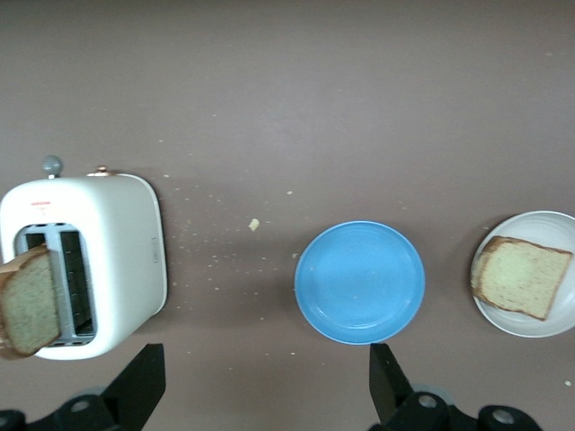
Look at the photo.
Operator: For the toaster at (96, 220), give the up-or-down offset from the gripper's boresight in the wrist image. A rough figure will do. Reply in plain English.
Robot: The toaster at (96, 220) is 40 millimeters up.
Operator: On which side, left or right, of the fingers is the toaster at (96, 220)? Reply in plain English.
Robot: The toaster at (96, 220)? left.
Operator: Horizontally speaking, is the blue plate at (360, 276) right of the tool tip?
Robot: yes
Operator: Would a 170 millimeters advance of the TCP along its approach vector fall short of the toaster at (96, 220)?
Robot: yes
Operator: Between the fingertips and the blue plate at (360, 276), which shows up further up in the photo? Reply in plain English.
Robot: The blue plate at (360, 276) is further up in the photo.
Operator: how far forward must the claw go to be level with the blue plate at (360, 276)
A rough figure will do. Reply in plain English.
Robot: Estimated 384 millimeters.
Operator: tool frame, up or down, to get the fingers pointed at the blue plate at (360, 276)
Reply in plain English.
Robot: Move the gripper down.
